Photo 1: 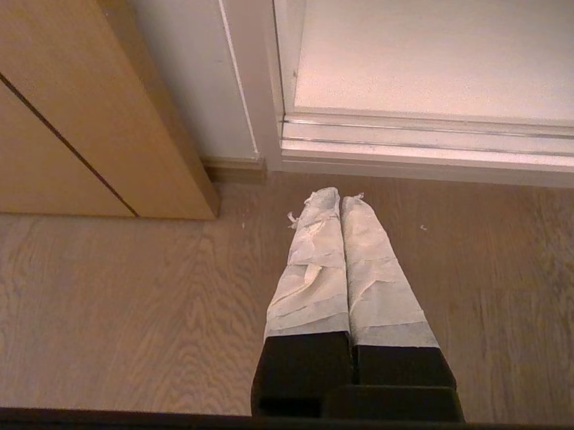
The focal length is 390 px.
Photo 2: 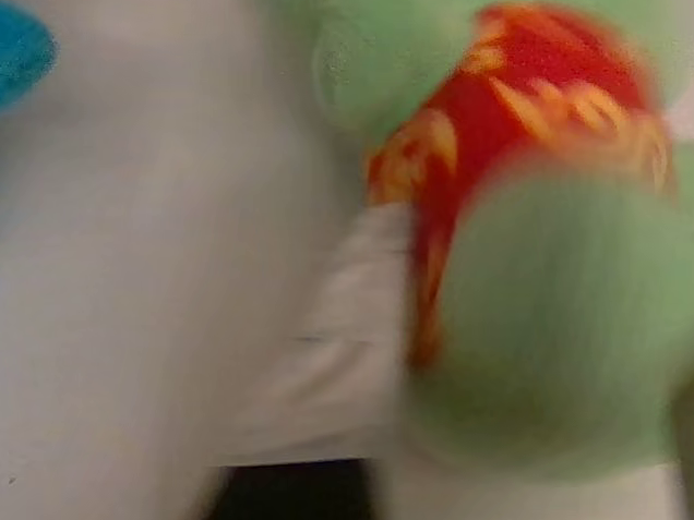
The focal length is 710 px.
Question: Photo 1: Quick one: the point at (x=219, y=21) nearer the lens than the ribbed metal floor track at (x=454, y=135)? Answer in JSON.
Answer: {"value": true}

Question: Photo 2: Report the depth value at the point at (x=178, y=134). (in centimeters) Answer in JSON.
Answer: {"value_cm": 20.5}

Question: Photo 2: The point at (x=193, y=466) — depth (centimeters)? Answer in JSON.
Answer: {"value_cm": 15.2}

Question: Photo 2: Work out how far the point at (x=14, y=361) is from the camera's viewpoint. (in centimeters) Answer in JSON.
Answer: {"value_cm": 16.0}

